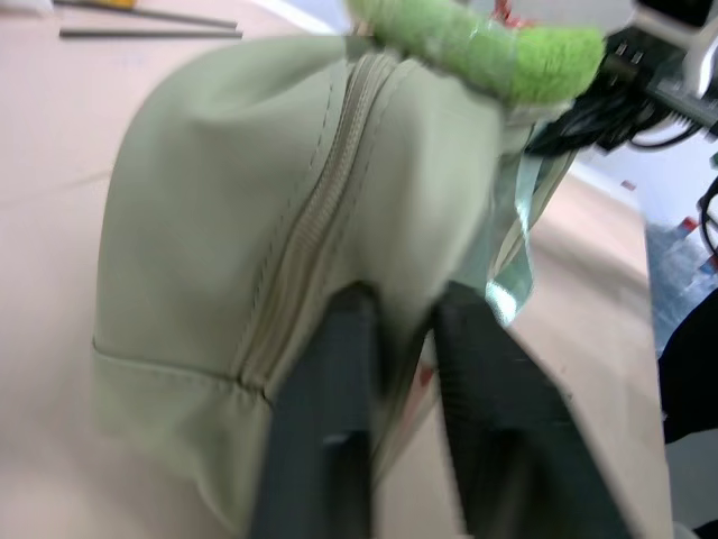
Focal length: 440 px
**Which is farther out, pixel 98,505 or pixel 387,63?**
Pixel 98,505.

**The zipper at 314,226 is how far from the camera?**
10.0 cm.

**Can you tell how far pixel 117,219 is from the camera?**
10.2 cm.

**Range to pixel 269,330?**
11.2 cm.

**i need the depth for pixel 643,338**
36.2 cm.

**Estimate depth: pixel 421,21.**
11.1 cm.

